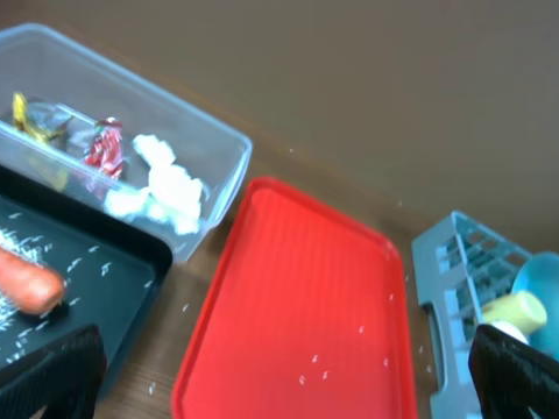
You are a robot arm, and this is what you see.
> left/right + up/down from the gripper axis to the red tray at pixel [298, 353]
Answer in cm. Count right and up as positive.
(1.0, -28.4)
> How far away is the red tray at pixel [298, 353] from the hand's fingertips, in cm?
38.8
